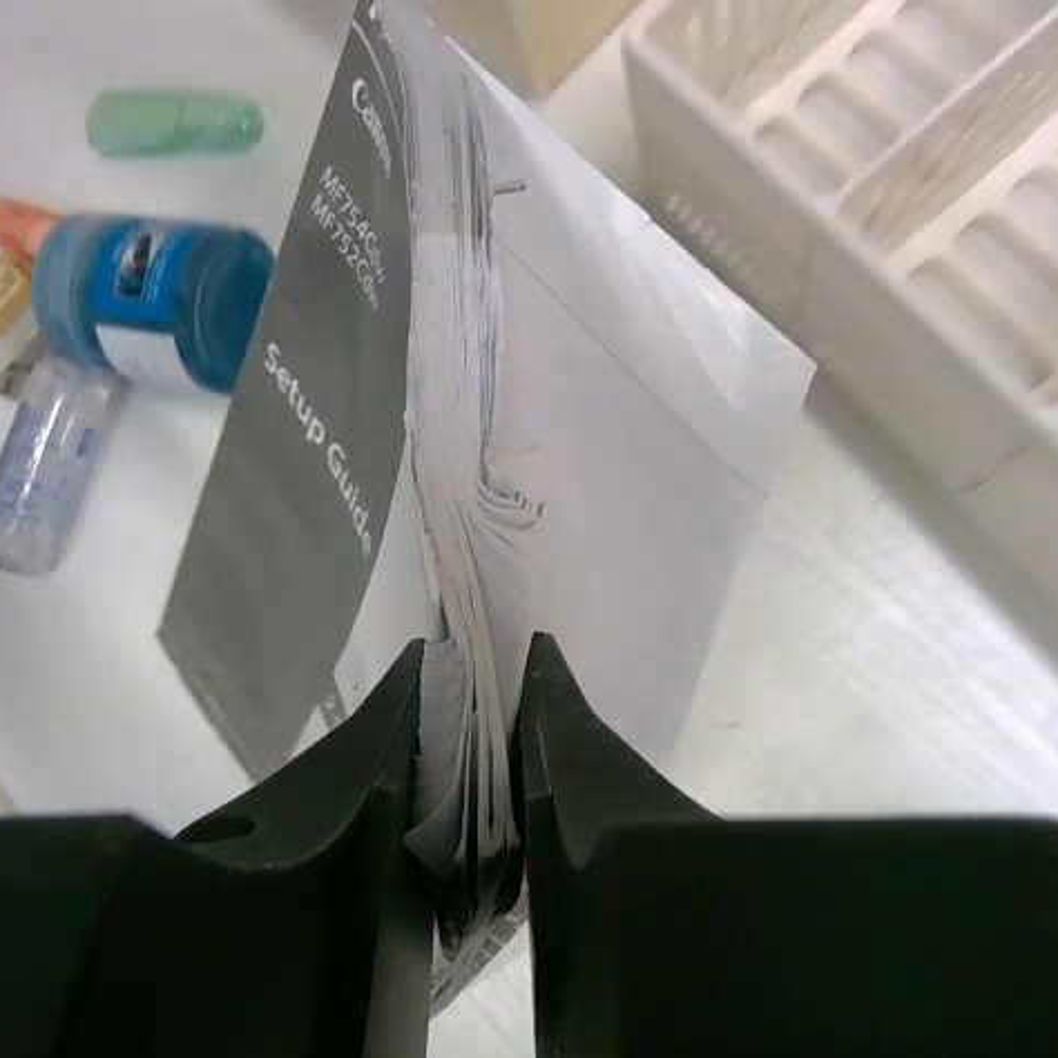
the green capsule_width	1.1 in.
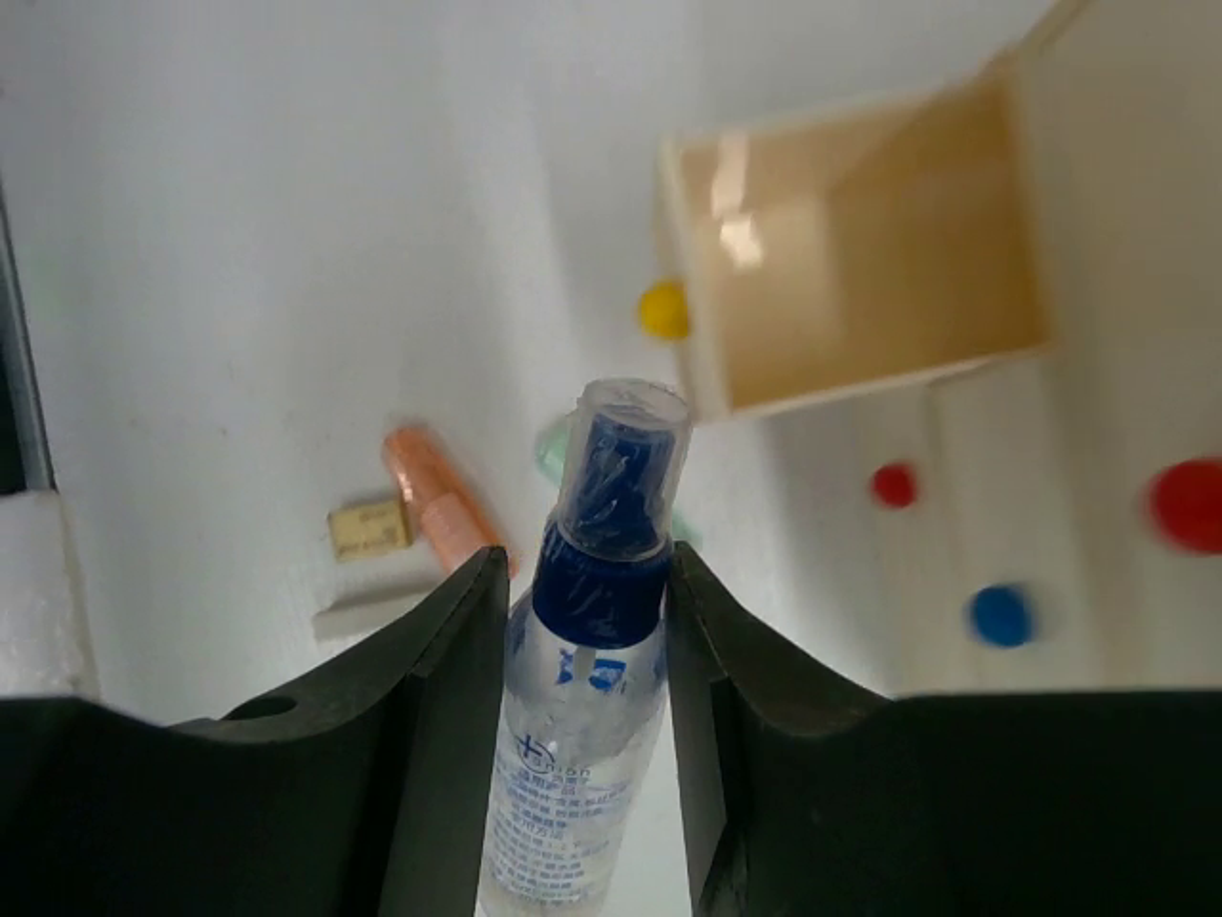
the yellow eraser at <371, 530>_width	0.9 in.
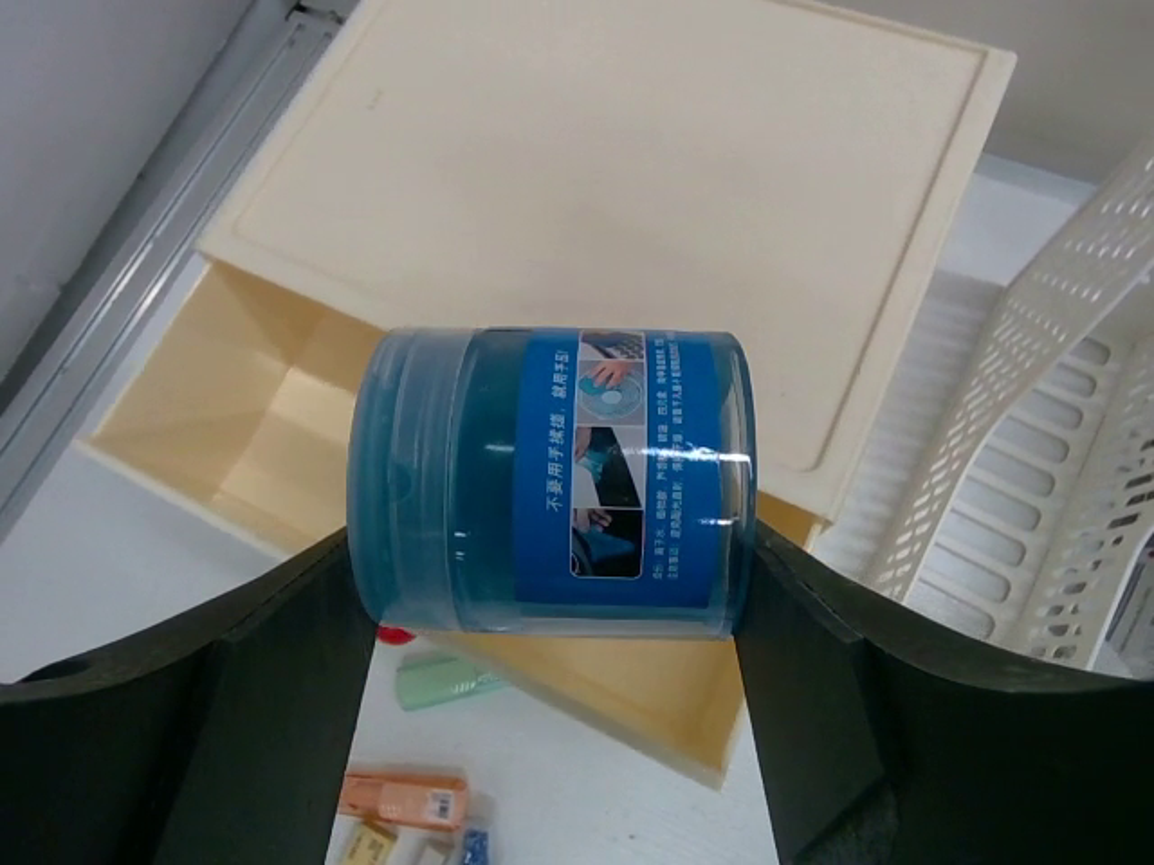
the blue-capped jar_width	2.7 in.
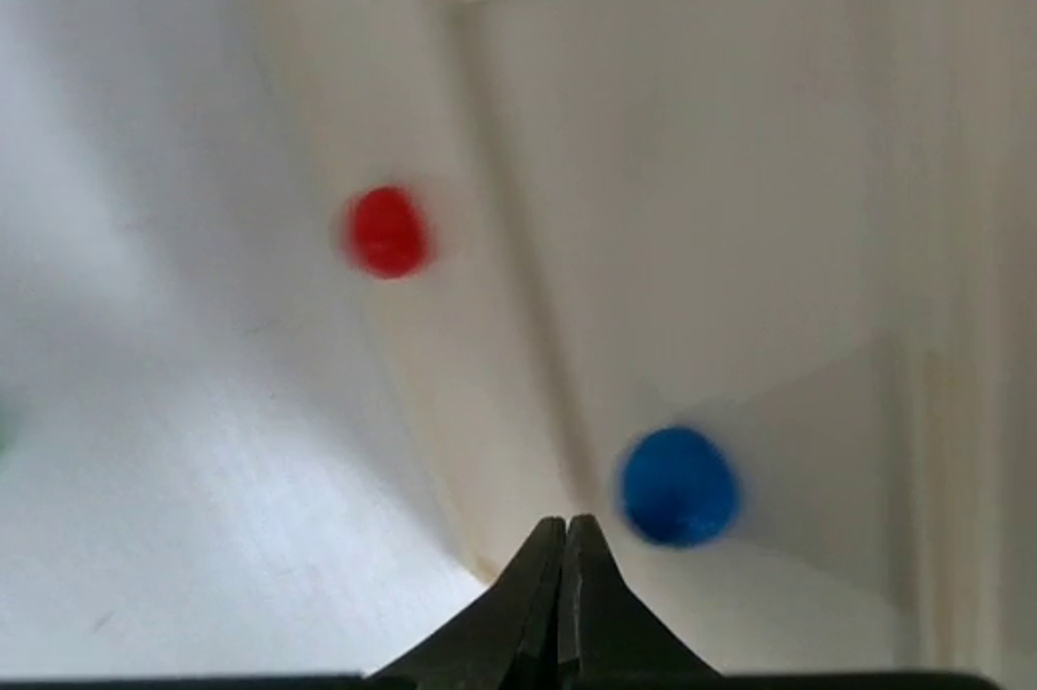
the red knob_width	0.7 in.
